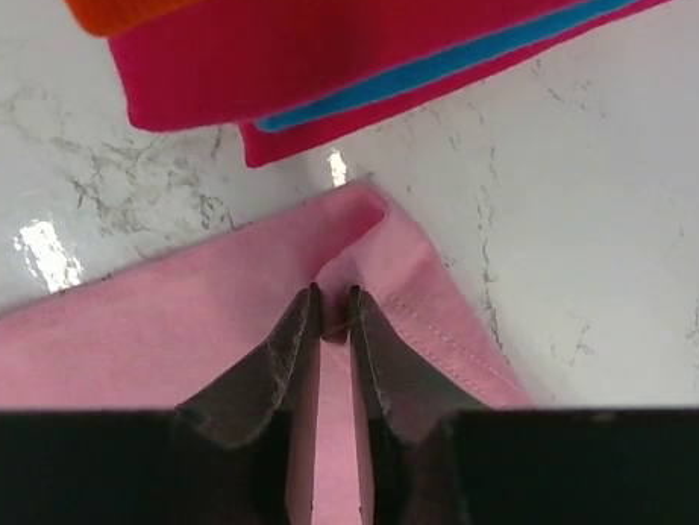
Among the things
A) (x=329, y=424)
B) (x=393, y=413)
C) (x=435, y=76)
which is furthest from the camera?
(x=329, y=424)

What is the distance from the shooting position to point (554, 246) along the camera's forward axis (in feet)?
0.540

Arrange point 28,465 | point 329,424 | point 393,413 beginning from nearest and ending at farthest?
point 28,465 < point 393,413 < point 329,424

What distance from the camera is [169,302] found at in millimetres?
151

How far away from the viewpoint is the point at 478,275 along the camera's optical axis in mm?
163

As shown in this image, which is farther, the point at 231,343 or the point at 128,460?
the point at 231,343

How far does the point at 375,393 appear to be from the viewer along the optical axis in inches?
3.44

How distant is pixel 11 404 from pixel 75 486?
14.1 cm

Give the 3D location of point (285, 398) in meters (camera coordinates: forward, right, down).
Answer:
(0.085, -0.009, 0.019)

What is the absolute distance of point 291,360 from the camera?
3.96 inches

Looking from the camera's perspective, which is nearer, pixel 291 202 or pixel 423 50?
pixel 423 50

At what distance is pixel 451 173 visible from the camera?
0.153m

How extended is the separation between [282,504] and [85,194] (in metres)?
0.096

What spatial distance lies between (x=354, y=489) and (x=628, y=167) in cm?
12.0

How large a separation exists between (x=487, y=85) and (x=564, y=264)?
0.056 meters

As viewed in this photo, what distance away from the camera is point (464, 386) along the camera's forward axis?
0.567 feet

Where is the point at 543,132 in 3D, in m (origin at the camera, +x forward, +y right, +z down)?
(0.153, 0.051, -0.034)

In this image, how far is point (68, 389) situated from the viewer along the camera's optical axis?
0.503ft

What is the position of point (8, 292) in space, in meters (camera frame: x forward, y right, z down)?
(0.143, -0.083, 0.007)

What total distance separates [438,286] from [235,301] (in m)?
0.054

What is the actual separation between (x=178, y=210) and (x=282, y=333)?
49mm

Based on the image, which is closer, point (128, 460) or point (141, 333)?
point (128, 460)

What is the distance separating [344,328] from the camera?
160mm
